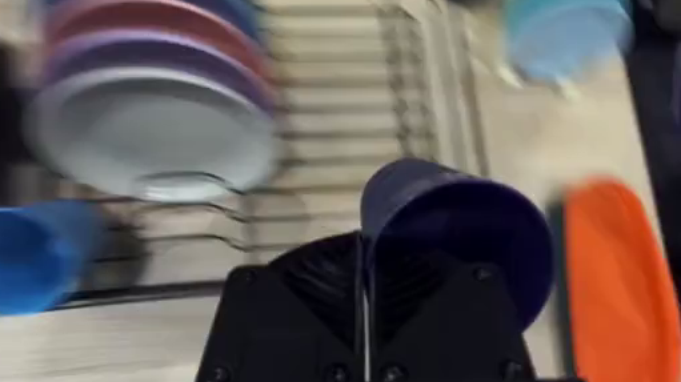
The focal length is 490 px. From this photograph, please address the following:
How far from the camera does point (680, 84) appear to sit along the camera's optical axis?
169.2 centimetres

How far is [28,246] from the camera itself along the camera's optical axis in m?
0.39

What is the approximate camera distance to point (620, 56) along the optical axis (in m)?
0.58

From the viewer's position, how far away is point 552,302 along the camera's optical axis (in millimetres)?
496

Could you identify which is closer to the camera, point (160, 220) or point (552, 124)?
point (160, 220)

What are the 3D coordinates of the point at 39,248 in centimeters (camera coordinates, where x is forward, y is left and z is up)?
(40.2, 24.3, -4.7)

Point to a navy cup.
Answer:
(461, 224)

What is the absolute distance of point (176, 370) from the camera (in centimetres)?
43.7

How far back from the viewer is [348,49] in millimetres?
528

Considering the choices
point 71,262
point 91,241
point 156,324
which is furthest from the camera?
point 156,324

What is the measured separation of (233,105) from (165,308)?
0.20 m

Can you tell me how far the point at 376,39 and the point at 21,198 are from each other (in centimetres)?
37.8

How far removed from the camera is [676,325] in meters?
0.41

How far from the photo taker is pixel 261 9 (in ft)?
1.72

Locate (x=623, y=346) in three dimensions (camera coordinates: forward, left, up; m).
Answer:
(0.427, -0.255, -0.141)

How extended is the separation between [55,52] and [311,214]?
0.812ft

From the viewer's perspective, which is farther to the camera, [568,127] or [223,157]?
[568,127]

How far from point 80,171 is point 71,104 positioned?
78 mm
